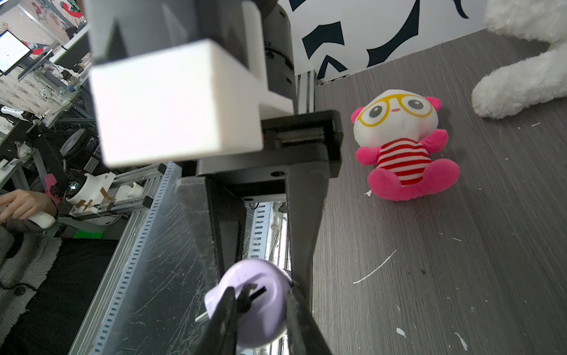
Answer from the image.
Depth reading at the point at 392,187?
Seen from the camera, the point at 392,187 lies at a depth of 0.334 m.
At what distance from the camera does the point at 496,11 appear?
The point at 496,11 lies at roughly 0.342 m from the camera.
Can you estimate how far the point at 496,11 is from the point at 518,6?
The distance separating the point at 518,6 and the point at 496,11 is roughly 0.022 m.
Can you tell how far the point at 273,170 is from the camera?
From the lens, the point at 273,170 is about 0.118 m away.
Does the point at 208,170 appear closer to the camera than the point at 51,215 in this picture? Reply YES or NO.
YES.
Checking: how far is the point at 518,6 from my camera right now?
Seen from the camera, the point at 518,6 lies at a depth of 0.327 m.
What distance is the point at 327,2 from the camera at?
The point at 327,2 appears at a camera distance of 0.519 m.
